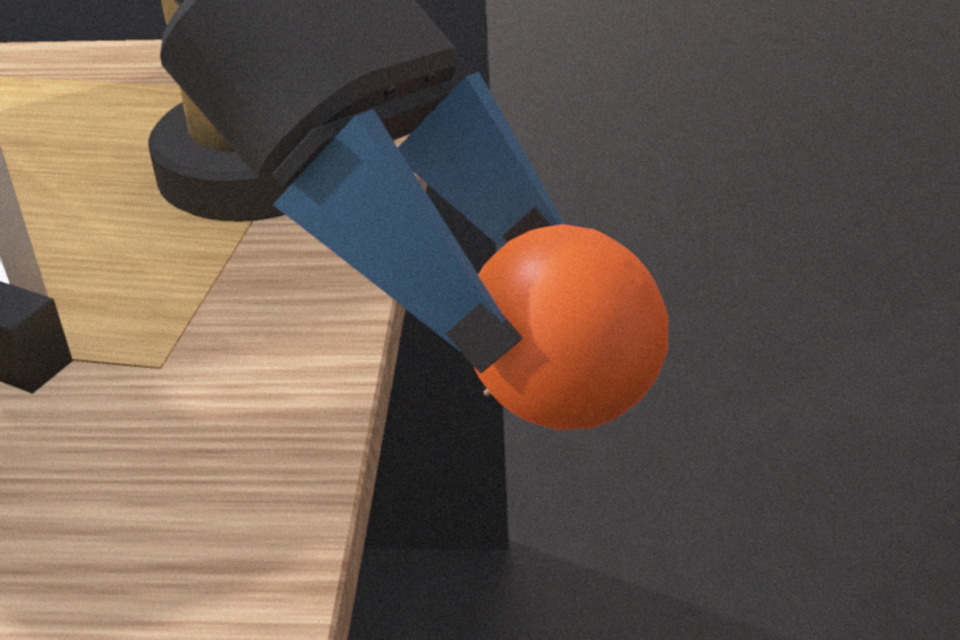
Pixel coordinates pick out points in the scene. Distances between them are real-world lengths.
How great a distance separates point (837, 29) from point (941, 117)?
1.616 ft

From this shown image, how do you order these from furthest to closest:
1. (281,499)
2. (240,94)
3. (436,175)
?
(281,499) → (436,175) → (240,94)

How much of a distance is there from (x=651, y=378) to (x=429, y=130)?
139 mm

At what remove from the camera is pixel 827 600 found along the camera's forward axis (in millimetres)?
1646

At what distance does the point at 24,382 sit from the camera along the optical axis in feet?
2.013

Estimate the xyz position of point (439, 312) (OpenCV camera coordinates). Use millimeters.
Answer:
(-14, -3, 422)

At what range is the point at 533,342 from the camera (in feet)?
1.381

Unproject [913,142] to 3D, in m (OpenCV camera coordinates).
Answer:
(0.922, -0.378, 2.613)

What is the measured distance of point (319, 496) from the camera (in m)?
0.553

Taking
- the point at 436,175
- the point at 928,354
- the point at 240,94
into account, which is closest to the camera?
the point at 240,94

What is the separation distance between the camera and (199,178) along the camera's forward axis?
0.721 m

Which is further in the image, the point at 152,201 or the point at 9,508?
the point at 152,201

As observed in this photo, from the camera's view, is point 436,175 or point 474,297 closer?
point 474,297

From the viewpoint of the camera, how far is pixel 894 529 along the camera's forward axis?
174.2cm

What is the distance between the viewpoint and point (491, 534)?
67.85 inches

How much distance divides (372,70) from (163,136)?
1.226 ft

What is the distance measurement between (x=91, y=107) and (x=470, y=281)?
1.800 ft

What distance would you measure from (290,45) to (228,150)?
34.2cm

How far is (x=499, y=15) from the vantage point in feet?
10.628

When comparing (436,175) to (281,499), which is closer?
(436,175)

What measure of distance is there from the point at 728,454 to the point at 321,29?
1.557m

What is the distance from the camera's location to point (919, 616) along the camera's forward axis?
1618 mm

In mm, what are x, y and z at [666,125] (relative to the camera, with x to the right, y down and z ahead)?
(413, -431, 2720)
